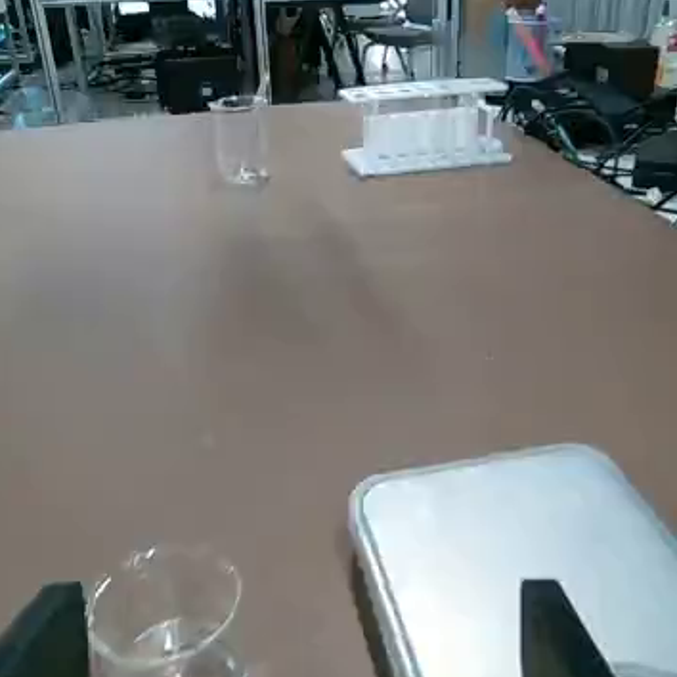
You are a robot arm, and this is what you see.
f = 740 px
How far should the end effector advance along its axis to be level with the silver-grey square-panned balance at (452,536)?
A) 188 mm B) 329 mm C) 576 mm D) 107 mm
A
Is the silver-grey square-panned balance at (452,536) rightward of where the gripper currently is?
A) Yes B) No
A
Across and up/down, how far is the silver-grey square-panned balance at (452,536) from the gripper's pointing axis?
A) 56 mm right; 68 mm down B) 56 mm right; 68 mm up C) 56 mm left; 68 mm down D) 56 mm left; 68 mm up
A
